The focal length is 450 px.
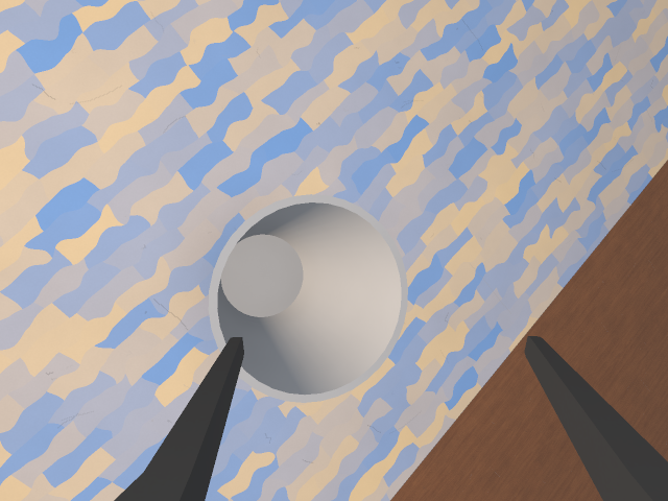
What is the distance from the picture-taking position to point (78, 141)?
9.08 inches

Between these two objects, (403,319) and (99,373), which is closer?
(403,319)

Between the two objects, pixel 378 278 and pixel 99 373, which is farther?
pixel 99 373

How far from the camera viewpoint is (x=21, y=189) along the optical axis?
22.3 cm

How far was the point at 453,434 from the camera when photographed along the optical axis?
131.0 cm

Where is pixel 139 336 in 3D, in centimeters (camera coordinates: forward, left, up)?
(24.4, 10.6, -4.7)

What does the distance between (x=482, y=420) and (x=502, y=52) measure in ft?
4.124

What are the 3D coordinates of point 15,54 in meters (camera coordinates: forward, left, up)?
(0.220, 0.157, 0.096)

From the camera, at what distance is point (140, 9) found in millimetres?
239

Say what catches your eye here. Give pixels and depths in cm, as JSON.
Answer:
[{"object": "cup", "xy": [309, 297], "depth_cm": 25.5}]

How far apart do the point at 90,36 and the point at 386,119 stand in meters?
0.173

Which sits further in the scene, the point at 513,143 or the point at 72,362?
the point at 513,143

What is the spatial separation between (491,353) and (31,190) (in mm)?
303

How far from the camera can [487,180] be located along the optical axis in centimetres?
32.0

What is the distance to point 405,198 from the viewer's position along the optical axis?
297 mm

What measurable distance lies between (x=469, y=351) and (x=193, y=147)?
228mm

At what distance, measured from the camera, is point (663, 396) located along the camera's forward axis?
161.8 centimetres

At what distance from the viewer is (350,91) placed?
0.281m
